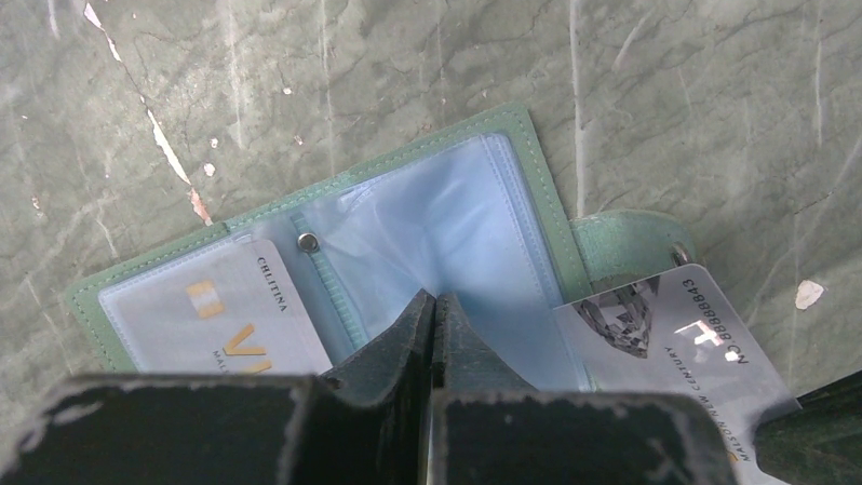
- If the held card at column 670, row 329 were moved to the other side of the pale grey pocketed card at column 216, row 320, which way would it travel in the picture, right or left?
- left
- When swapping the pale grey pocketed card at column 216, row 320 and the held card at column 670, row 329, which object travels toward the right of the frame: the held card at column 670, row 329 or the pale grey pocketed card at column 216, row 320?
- the pale grey pocketed card
